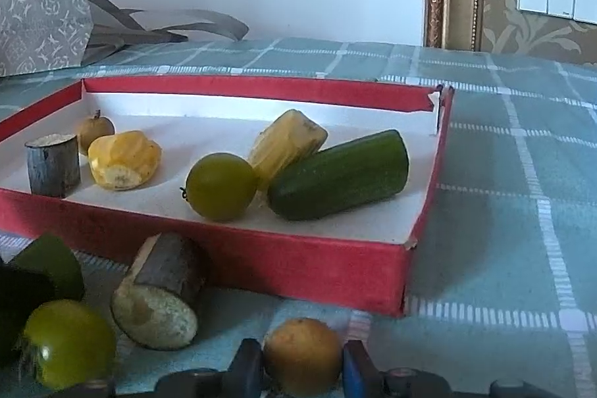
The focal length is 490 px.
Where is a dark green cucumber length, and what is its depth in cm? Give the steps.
Location: (362, 171)
Edges: (267, 199), (408, 158)
Size in the image = √((408 - 267)² + (199 - 158)²) = 147 px
Actual size ≈ 7.5 cm
Distance from the camera = focal length × actual size / size in the image = 490 × 7.5 / 147 = 25.0 cm
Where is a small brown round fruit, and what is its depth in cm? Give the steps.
Location: (303, 349)
Edges: (300, 318), (305, 397)
Size in the image = √((305 - 300)² + (397 - 318)²) = 79 px
Actual size ≈ 2.4 cm
Distance from the camera = focal length × actual size / size in the image = 490 × 2.4 / 79 = 14.9 cm
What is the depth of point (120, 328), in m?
0.176
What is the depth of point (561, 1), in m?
0.570
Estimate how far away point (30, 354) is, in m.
0.149
